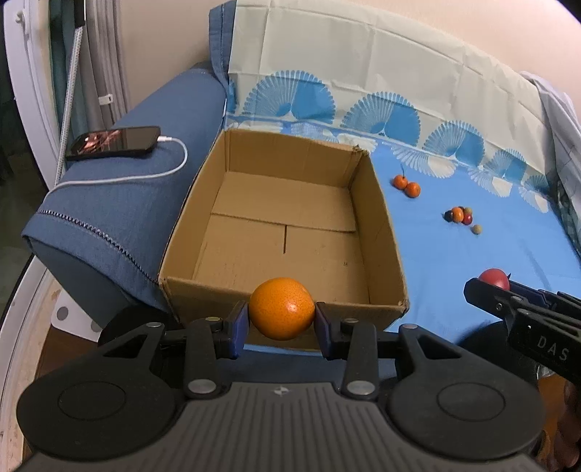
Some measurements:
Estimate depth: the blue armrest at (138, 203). 32.1 cm
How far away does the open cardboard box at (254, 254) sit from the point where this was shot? 42.6 cm
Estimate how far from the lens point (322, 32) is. 58.3 cm
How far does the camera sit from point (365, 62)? 63.1 cm
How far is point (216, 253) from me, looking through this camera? 41.5 cm
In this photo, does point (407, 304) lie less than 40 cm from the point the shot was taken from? yes
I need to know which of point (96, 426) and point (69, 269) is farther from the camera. point (69, 269)
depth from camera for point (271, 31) 58.3 cm
